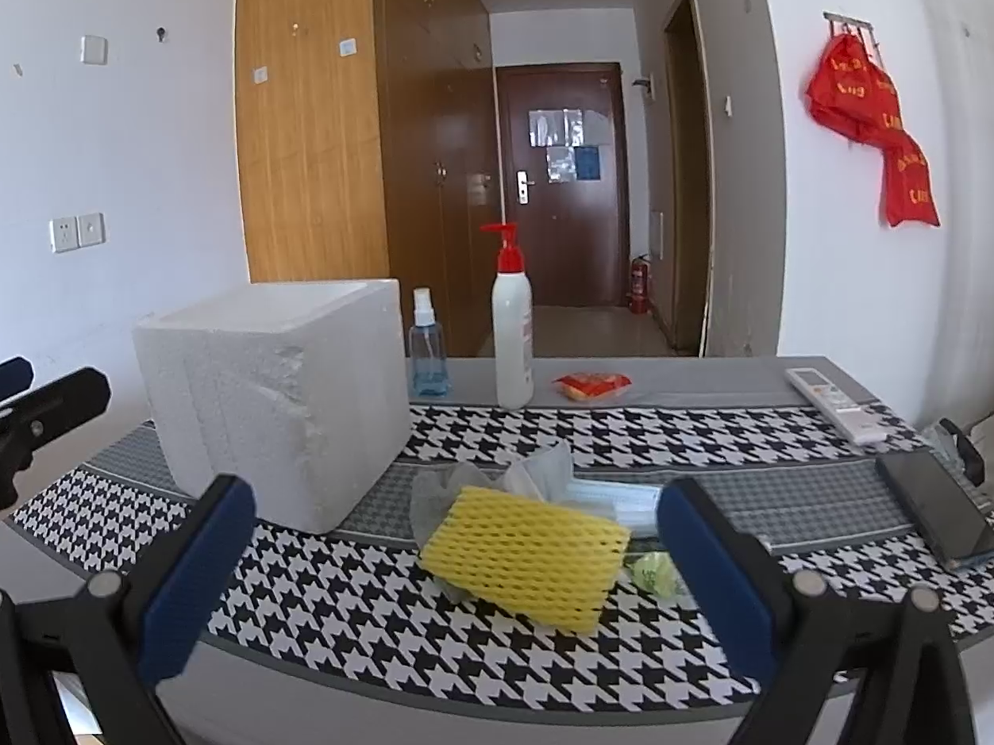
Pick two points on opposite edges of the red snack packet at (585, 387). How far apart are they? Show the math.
Real span: about 7.9 cm
Opposite edges: (557, 387), (626, 387)
Span in the image = 626 - 557 = 69 px
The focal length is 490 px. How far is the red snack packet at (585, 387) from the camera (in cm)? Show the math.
Distance = focal length * real span / span in the image = 490 * 7.9 / 69 = 56.1 cm
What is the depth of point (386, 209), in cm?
157.0
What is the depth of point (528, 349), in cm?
52.1
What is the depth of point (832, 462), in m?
0.34
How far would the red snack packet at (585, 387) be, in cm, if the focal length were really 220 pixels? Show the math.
Distance = focal length * real span / span in the image = 220 * 7.9 / 69 = 25.2 cm
